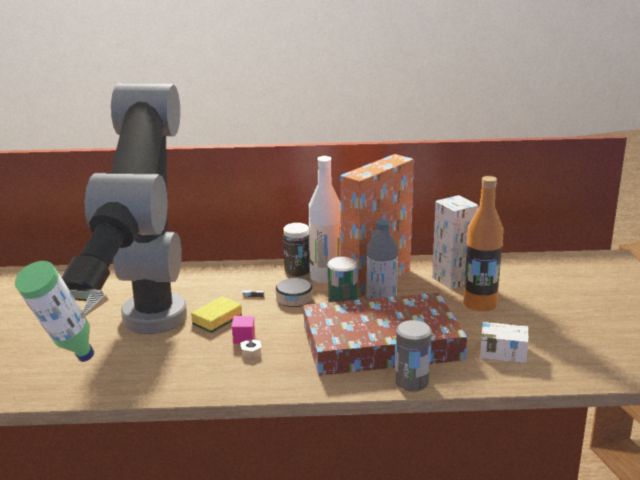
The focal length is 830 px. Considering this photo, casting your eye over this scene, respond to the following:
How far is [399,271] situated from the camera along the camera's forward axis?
6.605ft

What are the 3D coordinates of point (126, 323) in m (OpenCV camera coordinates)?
(-0.418, 0.181, 1.795)

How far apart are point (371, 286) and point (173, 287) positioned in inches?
18.89

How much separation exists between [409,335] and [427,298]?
0.921 ft

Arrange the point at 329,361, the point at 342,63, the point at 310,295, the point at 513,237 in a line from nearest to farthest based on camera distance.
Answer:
the point at 329,361, the point at 310,295, the point at 513,237, the point at 342,63

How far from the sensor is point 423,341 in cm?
153.0

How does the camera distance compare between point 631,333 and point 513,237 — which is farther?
point 513,237

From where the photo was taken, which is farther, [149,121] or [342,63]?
[342,63]

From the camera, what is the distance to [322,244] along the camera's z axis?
1.95 meters

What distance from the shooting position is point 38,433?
8.142ft

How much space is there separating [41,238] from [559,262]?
1353 millimetres

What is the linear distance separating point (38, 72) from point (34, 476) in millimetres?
2907

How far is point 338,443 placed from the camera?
2.54 meters

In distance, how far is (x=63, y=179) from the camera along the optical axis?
215.6cm

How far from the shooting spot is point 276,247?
2257 mm

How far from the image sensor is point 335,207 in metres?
1.92

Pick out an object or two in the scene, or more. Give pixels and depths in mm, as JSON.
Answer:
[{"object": "sponge", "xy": [216, 314], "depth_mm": 1798}]

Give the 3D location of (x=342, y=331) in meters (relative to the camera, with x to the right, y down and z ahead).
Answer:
(0.045, 0.185, 1.675)
